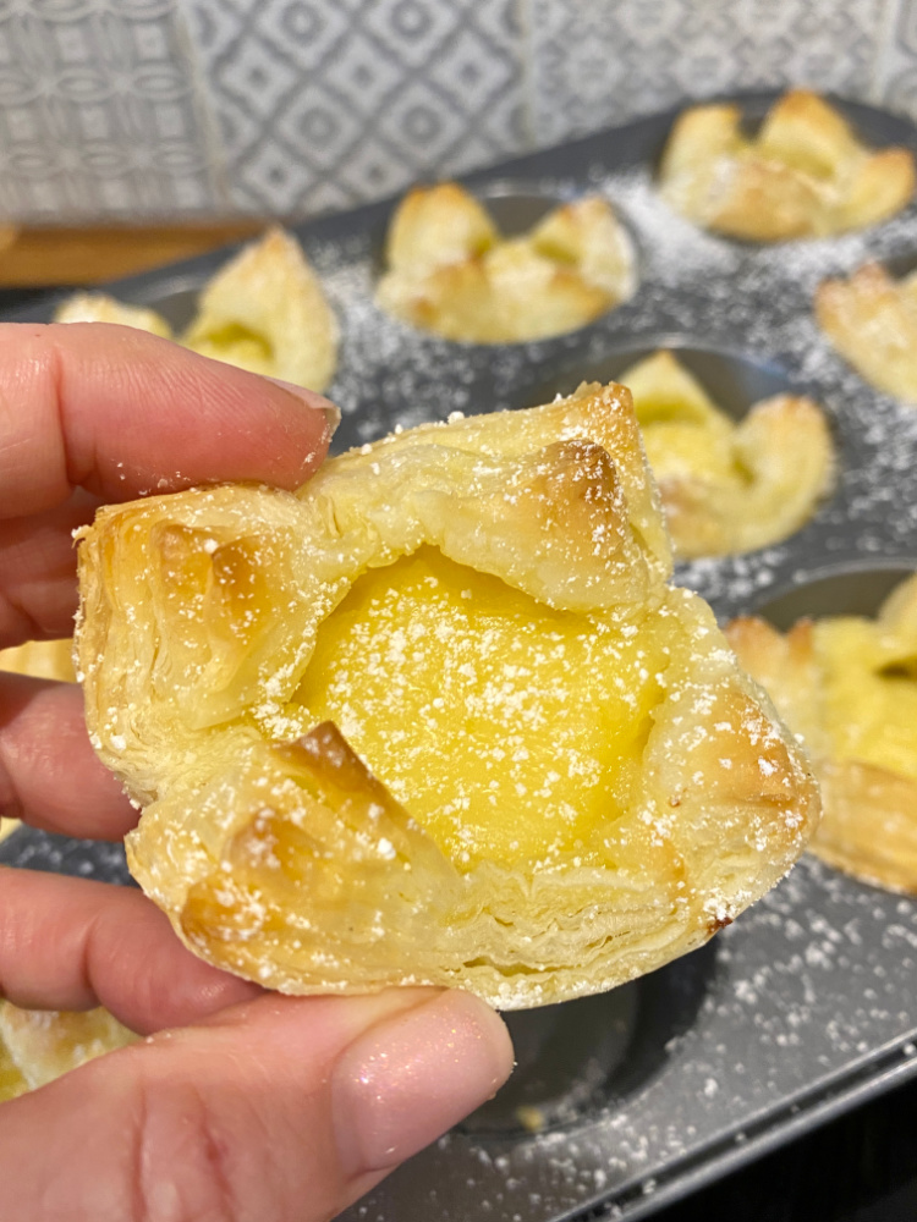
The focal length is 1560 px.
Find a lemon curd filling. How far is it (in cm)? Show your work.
Location: (487, 709)
Edge pixels: (325, 625), (633, 779)
Apparent size = sqrt((633 - 325)**2 + (779 - 625)**2) = 344 px
Physical size ~ 3.8 cm
Distance from the camera = focal length * physical size / apparent size = 1560 * 3.8 / 344 = 17.2 cm
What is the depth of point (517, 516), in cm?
17.1
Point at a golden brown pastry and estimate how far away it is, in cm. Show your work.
Location: (433, 715)
Edge pixels: (78, 642), (812, 794)
Apparent size = sqrt((812 - 78)**2 + (794 - 642)**2) = 750 px
Physical size ~ 8.1 cm
Distance from the camera = focal length * physical size / apparent size = 1560 * 8.1 / 750 = 16.8 cm
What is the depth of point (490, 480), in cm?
17.7
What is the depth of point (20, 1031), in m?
0.23
